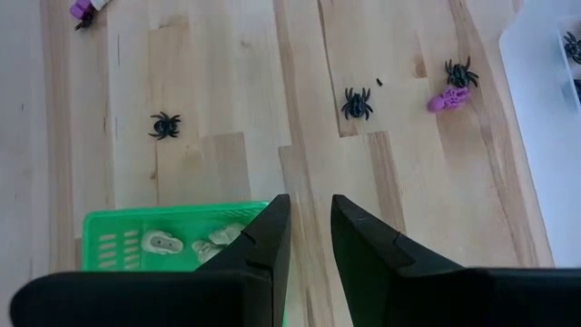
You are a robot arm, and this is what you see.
- Cutting the photo along a vertical line between the small black spider trinket at (166, 123) and the tiny black spider trinket at (574, 44), which half, left or right, would the small black spider trinket at (166, 123) end up in?
- Left.
- Would cropping away the right half of this picture keep the part of the green tray at (115, 228) in view?
- Yes.
- With a gradient filter shading the upper part of the frame, which of the small black spider trinket at (166, 123) or the tiny black spider trinket at (574, 44) receives heavier shading?
- The tiny black spider trinket.
- To separate the tiny black spider trinket at (574, 44) from the small black spider trinket at (166, 123) by inserting the gripper between them, on which side of the tiny black spider trinket at (574, 44) does it enter in the image, left or right?
- Left.
- As a diptych made by cutting this image in two, which panel omits the part of the green tray at (115, 228), left or right?
- Right.
